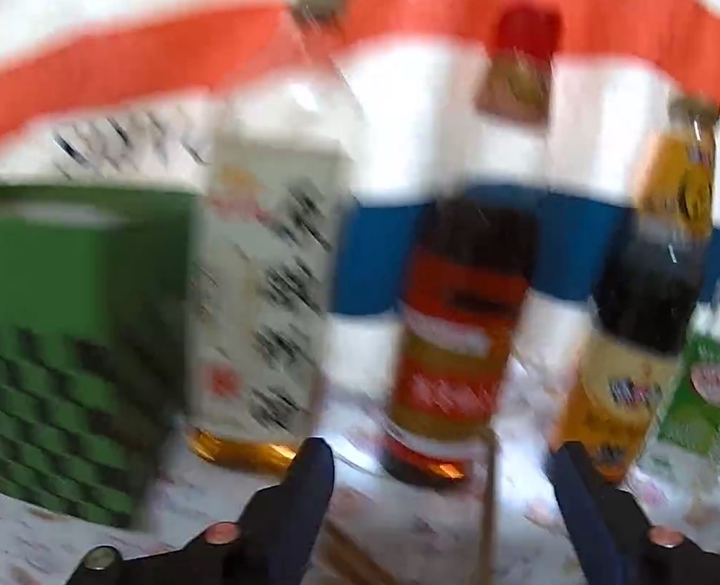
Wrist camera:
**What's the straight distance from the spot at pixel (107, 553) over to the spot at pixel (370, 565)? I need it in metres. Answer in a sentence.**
The 3D distance between the spot at pixel (107, 553) and the spot at pixel (370, 565) comes to 0.160 m.

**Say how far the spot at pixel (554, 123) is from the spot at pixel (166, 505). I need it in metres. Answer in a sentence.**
The spot at pixel (554, 123) and the spot at pixel (166, 505) sit about 0.281 m from each other.

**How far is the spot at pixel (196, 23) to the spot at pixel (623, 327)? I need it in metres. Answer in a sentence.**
The spot at pixel (623, 327) lies at a distance from the spot at pixel (196, 23) of about 0.296 m.

